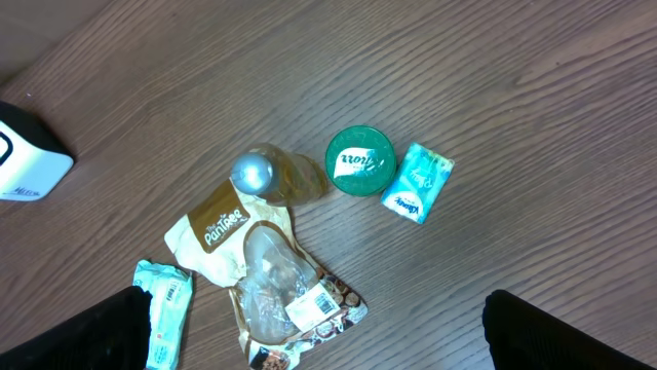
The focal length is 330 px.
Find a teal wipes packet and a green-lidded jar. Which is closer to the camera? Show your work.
Teal wipes packet: at (409, 196), depth: about 35.2 cm
Green-lidded jar: at (361, 160), depth: about 29.9 cm
Depths: 29.9 < 35.2
Closer: green-lidded jar
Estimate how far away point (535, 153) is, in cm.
35.4
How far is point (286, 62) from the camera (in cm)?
40.6
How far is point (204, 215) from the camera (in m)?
0.388
